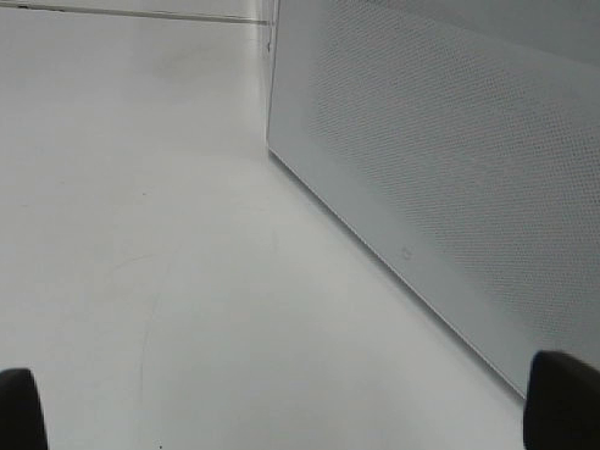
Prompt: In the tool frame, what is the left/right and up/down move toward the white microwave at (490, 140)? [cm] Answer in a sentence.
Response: The planar move that aligns the end effector with the white microwave is 11.5 cm right and 1.9 cm up.

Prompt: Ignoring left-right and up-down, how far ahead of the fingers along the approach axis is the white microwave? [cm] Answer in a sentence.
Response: The remaining forward travel before the fingers are even with the white microwave is 23.2 cm.

